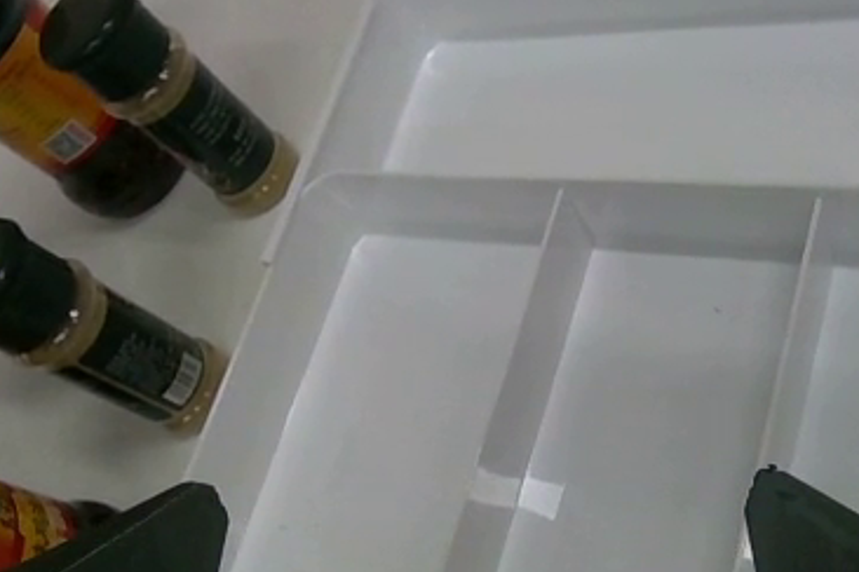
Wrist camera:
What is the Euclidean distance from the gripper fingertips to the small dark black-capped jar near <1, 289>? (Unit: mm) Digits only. 207
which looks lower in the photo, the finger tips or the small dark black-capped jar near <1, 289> the finger tips
